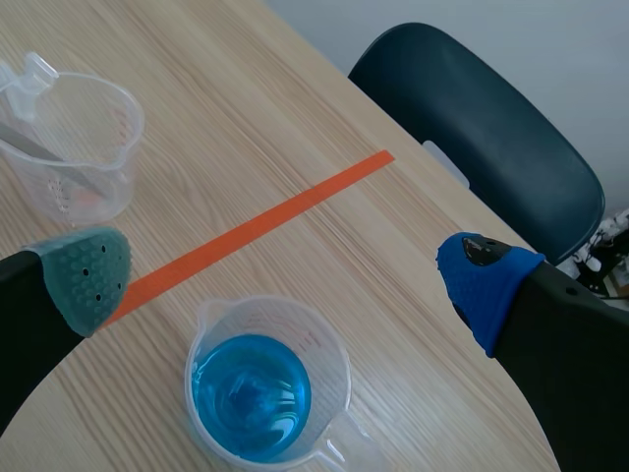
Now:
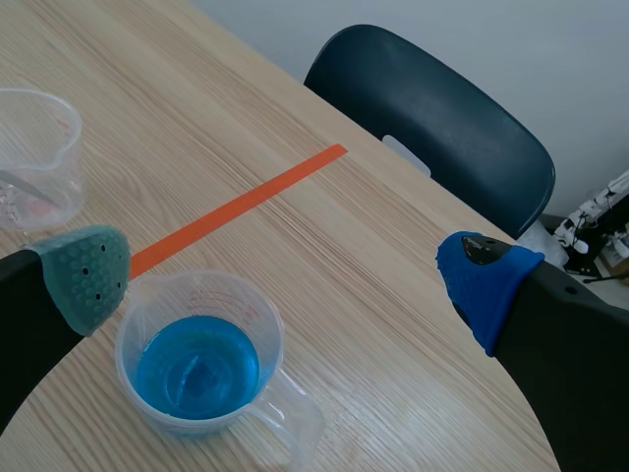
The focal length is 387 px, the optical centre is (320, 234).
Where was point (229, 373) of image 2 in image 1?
[277, 394]
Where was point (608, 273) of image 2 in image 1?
[616, 293]
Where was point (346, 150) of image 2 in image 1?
[393, 158]
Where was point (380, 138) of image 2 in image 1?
[422, 143]
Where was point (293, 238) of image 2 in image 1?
[339, 250]
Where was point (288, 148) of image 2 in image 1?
[335, 151]
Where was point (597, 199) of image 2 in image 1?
[617, 218]
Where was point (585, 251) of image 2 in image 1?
[597, 269]
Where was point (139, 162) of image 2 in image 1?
[186, 154]
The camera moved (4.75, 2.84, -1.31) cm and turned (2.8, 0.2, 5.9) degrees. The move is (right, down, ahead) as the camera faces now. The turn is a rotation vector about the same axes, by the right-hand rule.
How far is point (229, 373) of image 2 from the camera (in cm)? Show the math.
In image 1: (277, 394)
Lens distortion: small
Corrected for the turn = (277, 394) rotated by (-2.8, -0.2, -5.9) degrees = (293, 420)
Shift in x = 293 - 229 = 64 px
Pixels from centre = 293 - 320 = -27 px
Depth = (focal length * move right - pixels from centre * move ahead) / shift = (387 * 4.75 - (-27) * (-1.31)) / 64 = (1838.25 - 35.37) / 64 = 1802.88 / 64 = 28.2 cm
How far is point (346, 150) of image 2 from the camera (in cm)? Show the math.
In image 1: (393, 158)
Lens distortion: small
Corrected for the turn = (393, 158) rotated by (-2.8, -0.2, -5.9) degrees = (384, 171)
Shift in x = 384 - 346 = 38 px
Pixels from centre = 384 - 320 = 64 px
Depth = (focal length * move right - pixels from centre * move ahead) / shift = (387 * 4.75 - 64 * (-1.31)) / 38 = (1838.25 - (-83.84)) / 38 = 1922.09 / 38 = 50.6 cm
